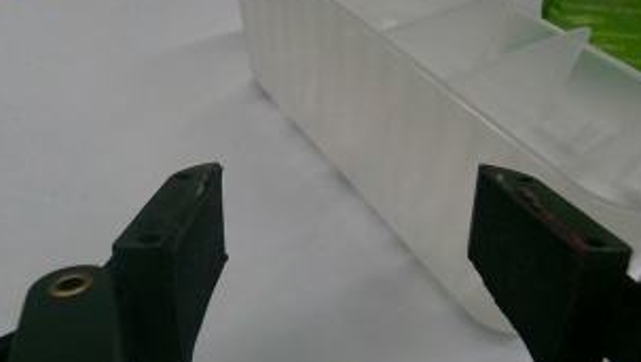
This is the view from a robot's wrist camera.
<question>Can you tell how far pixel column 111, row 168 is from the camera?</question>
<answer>23.3 centimeters.</answer>
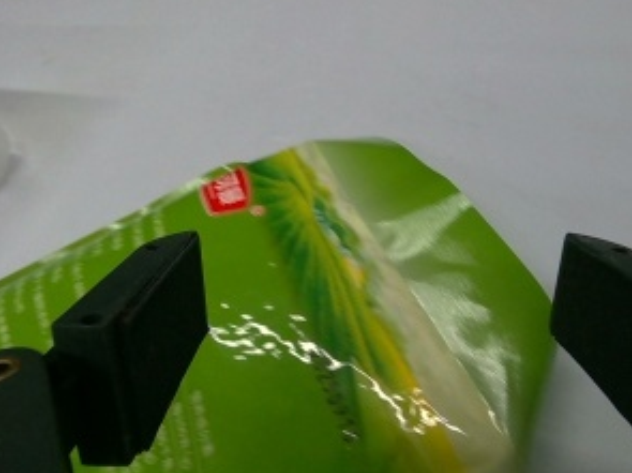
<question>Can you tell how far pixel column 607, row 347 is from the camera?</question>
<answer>8.0 centimeters.</answer>
